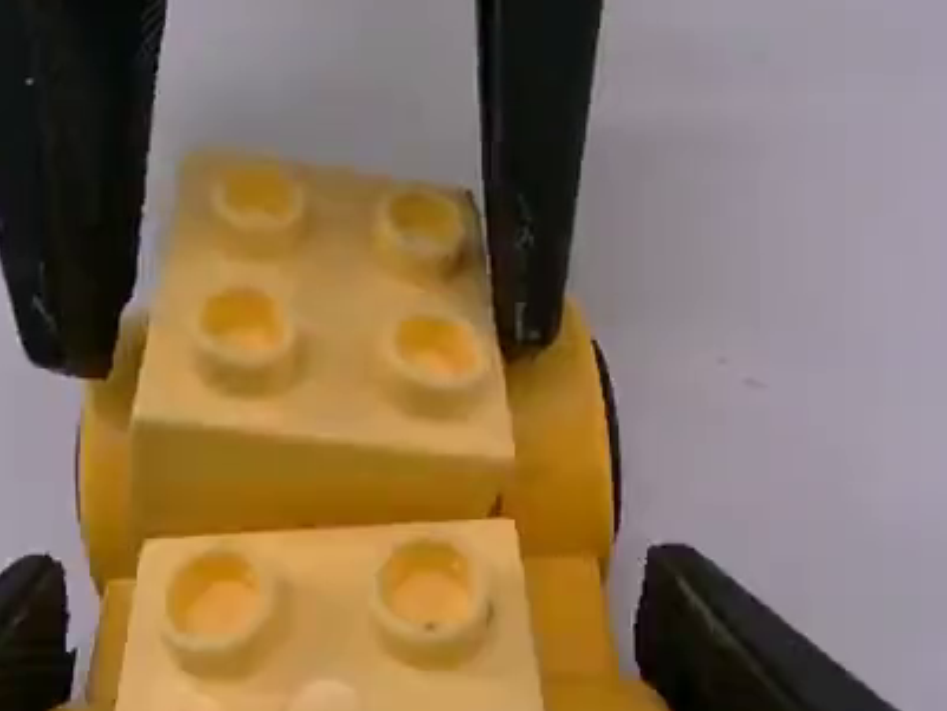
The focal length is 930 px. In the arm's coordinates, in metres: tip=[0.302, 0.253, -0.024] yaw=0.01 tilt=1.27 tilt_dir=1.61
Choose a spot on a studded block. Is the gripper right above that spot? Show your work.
Studded block: pixel (327, 657)
Going straight down, the gripper lands at: (363, 605)
Error right in the picture ≈ -0.001 m
Error up in the picture ≈ -0.016 m
Picture right, in the arm's axes = (cos(yaw), sin(yaw)) = (cos(0.01), sin(0.01)) = (1.000, 0.010)
Picture up, in the arm's axes = (-sin(yaw), cos(yaw)) = (-0.010, 1.000)
Move = error right × picture right + error up × picture up = -0.001 × (1.000, 0.010) + (-0.016) × (-0.010, 1.000) = (-0.001, -0.016) m
New position = tip + move = (0.302, 0.253) + (-0.001, -0.016) = (0.301, 0.237) m
Distance to move = √((-0.001)² + (-0.016)²) = 0.016 m
Lined up (within 0.02 m)? 0.016 < 0.02, so yes
